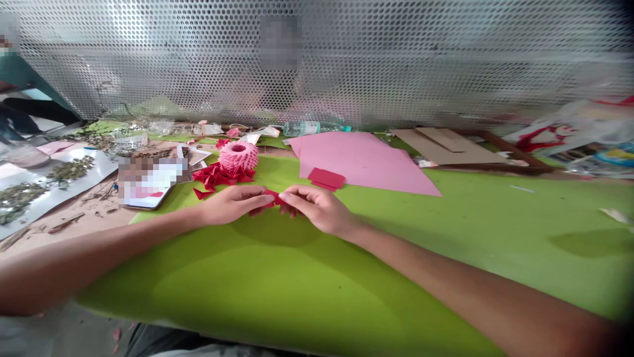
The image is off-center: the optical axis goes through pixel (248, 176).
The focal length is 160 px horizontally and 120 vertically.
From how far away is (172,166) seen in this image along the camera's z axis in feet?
1.159

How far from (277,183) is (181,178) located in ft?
0.717

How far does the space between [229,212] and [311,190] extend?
0.431 ft

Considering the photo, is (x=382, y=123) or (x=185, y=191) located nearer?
(x=185, y=191)

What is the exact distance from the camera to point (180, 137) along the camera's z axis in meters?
0.524

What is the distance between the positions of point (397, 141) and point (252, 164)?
19.75 inches

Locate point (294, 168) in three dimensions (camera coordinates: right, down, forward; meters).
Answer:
(0.115, -0.025, 0.395)

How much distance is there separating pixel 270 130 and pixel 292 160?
0.643 feet

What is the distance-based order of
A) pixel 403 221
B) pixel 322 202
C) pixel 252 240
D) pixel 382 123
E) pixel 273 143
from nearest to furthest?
1. pixel 322 202
2. pixel 252 240
3. pixel 403 221
4. pixel 273 143
5. pixel 382 123

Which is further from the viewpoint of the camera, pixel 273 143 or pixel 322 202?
pixel 273 143

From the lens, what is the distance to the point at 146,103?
0.822m

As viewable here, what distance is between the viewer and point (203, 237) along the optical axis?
0.247 meters

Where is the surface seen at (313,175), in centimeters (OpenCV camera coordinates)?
(15.4, -0.1, 37.6)

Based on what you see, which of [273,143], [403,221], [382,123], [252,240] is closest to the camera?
[252,240]

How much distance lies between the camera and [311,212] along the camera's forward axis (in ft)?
0.718

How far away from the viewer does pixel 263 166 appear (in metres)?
0.401

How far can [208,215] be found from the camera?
21.6 centimetres

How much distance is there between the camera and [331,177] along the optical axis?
37.2 centimetres

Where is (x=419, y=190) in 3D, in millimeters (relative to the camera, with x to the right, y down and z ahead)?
(376, 43, 346)

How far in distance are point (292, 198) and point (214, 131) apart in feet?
1.367

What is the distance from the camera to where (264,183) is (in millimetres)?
356

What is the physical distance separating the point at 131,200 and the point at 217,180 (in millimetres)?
168

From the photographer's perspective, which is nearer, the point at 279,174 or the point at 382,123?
the point at 279,174
